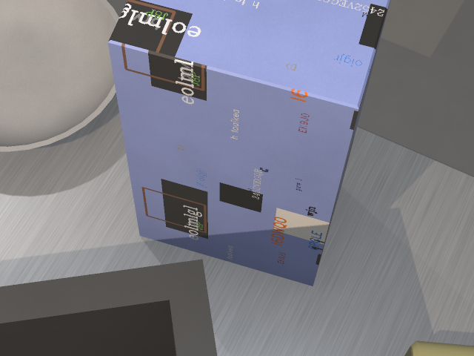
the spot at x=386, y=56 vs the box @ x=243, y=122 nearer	the box @ x=243, y=122
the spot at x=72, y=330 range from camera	278 mm
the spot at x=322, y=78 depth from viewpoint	316 mm
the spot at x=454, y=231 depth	470 mm
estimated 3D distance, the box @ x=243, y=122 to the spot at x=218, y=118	10 mm
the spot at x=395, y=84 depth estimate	1405 mm
